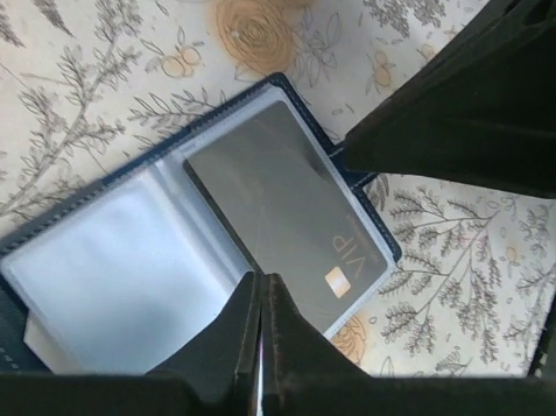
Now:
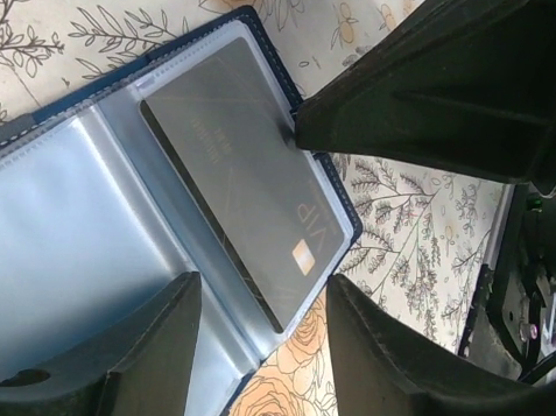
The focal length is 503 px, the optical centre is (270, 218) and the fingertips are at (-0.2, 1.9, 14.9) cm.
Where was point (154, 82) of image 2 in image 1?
[195, 145]
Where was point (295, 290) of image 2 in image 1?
[327, 311]
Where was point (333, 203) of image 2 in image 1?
[373, 233]
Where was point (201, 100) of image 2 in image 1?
[236, 155]
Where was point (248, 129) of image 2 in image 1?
[281, 175]
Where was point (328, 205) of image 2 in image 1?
[367, 236]
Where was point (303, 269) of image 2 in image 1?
[337, 293]
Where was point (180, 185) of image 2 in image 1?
[218, 225]
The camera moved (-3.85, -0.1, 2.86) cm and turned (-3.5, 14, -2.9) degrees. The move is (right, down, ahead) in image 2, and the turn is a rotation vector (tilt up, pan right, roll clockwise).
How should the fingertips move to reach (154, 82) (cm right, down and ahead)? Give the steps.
In image 1: (195, 145)
Lens distortion: small
Corrected for the turn = (195, 145) rotated by (3.5, -14, 2.9) degrees = (65, 100)
Disparity in x = 65 - 154 = -89 px
Pixels from centre = 65 - 270 = -205 px
Depth = (focal length · move right - pixels from centre · move ahead) / disparity = (503 · (-3.85) - (-205) · 2.86) / (-89) = (-1936.55 - (-586.3)) / (-89) = -1350.25 / (-89) = 15.2 cm
Right of the camera = (x - centre x) · depth / focal length = (154 - 270) · 15.2 / 503 = -3.5 cm
Down from the camera = (y - centre y) · depth / focal length = (82 - 218) · 15.2 / 503 = -4.1 cm
Offset = (right, down, depth) - fingertips = (-3.5, -4.1, 15.2) - (-0.2, 1.9, 14.9) = (-3.3, -6.0, 0.3) cm
Would the fingertips close on that exact spot? no
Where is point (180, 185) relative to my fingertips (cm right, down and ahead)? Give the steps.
In image 1: (218, 225)
Lens distortion: small
Corrected for the turn = (218, 225) rotated by (3.5, -14, 2.9) degrees = (88, 188)
Disparity in x = 88 - 180 = -92 px
Pixels from centre = 88 - 270 = -182 px
Depth = (focal length · move right - pixels from centre · move ahead) / disparity = (503 · (-3.85) - (-182) · 2.86) / (-92) = (-1936.55 - (-520.52)) / (-92) = -1416.03 / (-92) = 15.4 cm
Right of the camera = (x - centre x) · depth / focal length = (180 - 270) · 15.4 / 503 = -2.8 cm
Down from the camera = (y - centre y) · depth / focal length = (185 - 218) · 15.4 / 503 = -1.0 cm
Offset = (right, down, depth) - fingertips = (-2.8, -1.0, 15.4) - (-0.2, 1.9, 14.9) = (-2.6, -2.9, 0.5) cm
Would the fingertips close on that exact spot? no
